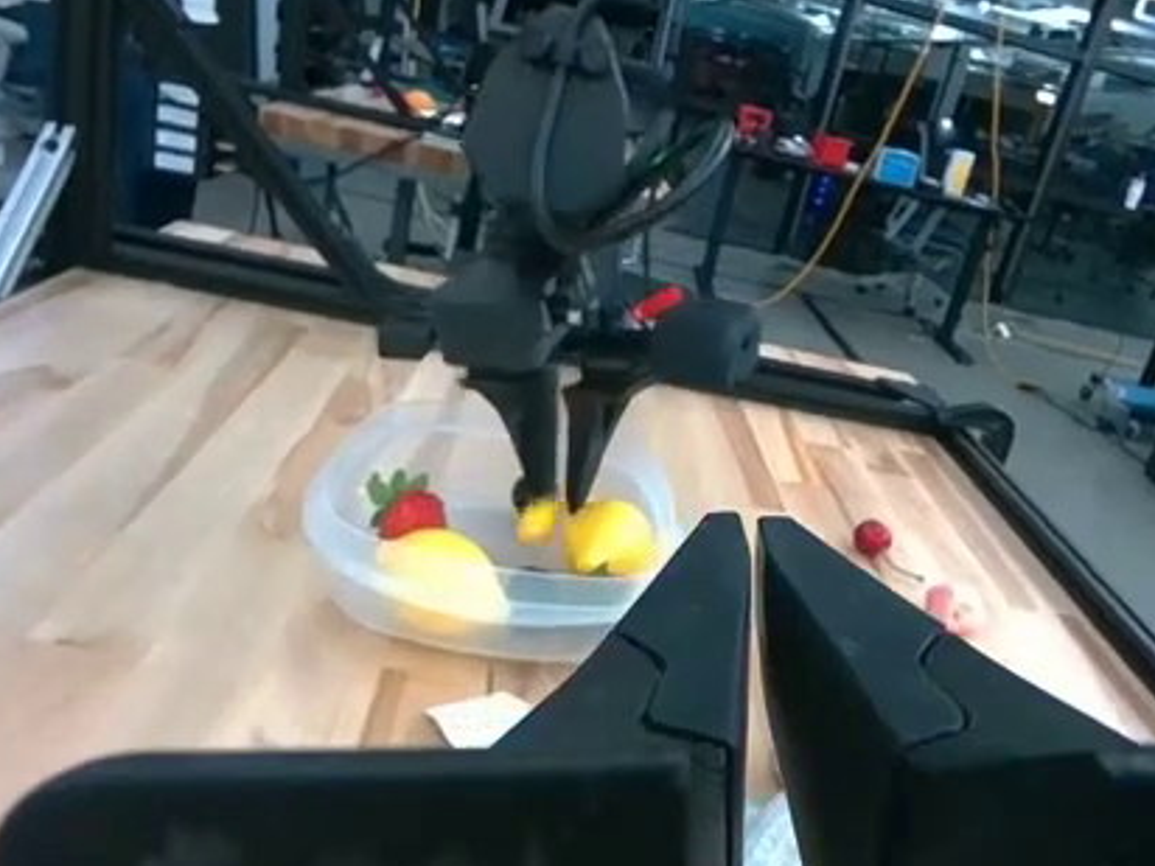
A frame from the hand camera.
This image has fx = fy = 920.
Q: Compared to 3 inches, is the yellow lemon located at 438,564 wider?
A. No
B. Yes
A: A
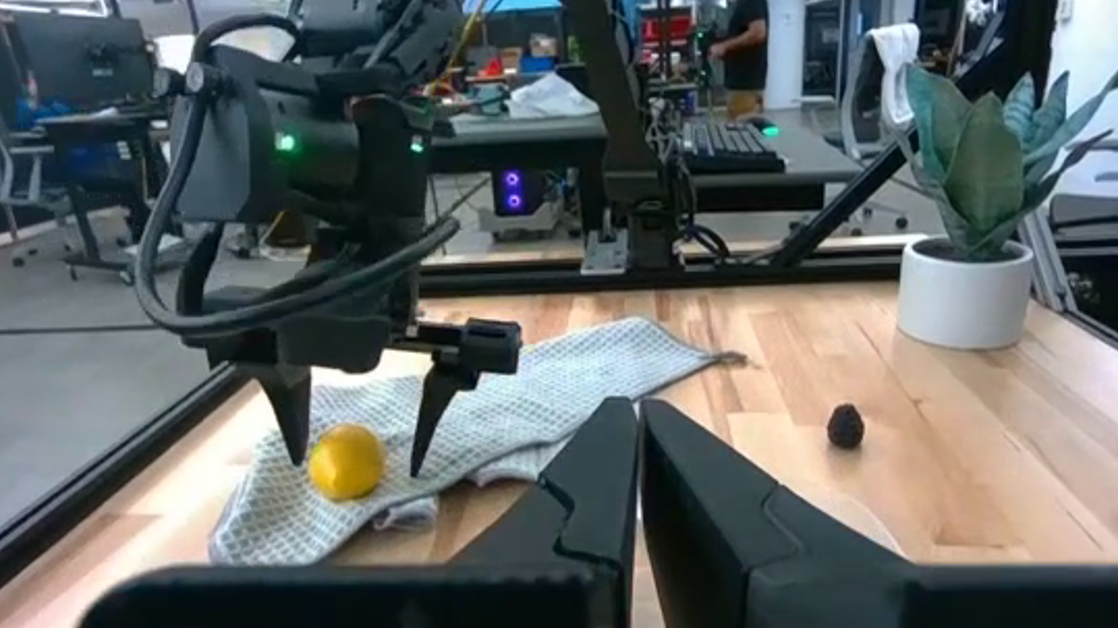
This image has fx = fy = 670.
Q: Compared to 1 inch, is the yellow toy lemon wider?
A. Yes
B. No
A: A
